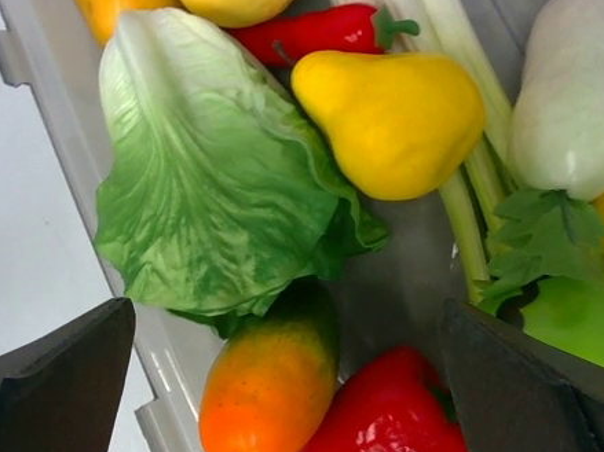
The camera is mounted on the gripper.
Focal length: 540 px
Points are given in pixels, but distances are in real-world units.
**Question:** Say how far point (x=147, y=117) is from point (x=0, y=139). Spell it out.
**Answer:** two hundred thirteen millimetres

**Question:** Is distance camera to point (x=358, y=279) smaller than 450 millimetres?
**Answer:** yes

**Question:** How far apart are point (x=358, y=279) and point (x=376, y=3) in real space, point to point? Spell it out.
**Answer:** one hundred fifty-three millimetres

